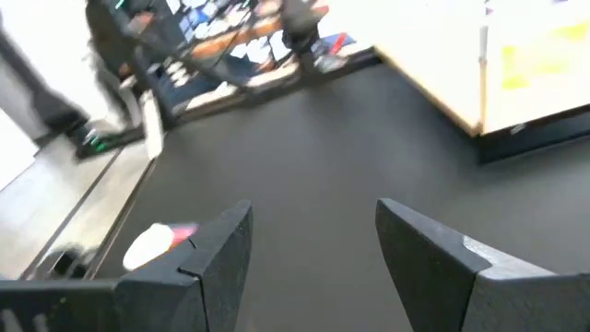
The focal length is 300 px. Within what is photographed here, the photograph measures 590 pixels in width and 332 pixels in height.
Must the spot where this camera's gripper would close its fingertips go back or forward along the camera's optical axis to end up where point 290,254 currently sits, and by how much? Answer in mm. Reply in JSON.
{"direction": "forward", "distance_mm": 220}

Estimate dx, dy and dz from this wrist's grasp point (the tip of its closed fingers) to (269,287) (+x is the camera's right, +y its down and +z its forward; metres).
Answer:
(-0.035, 0.108, 0.195)

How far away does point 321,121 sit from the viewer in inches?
21.57

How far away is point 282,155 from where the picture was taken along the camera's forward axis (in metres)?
0.50

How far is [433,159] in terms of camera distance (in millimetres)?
376

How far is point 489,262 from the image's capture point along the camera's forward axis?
0.06 meters

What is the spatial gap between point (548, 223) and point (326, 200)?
219mm

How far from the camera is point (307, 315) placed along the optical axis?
10.58 inches

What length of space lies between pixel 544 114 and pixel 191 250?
378mm

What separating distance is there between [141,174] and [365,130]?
455 millimetres

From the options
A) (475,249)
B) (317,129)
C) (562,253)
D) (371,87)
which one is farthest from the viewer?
(371,87)

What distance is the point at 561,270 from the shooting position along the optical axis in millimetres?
233

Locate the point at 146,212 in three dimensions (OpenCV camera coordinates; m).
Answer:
(-0.243, 0.082, 0.489)

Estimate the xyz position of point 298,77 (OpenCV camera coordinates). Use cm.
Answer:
(1.0, -20.7, 71.9)

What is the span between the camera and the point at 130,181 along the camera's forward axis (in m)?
0.62

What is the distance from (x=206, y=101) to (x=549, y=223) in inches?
29.17

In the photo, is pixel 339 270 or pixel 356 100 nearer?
pixel 339 270

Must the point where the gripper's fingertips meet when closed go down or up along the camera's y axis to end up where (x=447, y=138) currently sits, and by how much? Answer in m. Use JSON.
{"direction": "up", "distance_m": 0.051}

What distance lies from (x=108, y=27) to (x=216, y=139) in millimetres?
319

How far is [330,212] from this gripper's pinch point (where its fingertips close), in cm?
25.7

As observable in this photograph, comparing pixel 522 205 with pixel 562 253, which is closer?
pixel 562 253

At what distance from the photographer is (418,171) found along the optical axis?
14.44 inches

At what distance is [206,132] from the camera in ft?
2.19

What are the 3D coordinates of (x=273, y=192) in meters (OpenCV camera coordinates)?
(-0.029, 0.042, 0.426)

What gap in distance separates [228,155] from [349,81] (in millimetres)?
308

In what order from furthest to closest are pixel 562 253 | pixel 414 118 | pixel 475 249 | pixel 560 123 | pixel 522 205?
pixel 414 118 → pixel 560 123 → pixel 522 205 → pixel 562 253 → pixel 475 249

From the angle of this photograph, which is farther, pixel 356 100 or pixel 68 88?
pixel 68 88
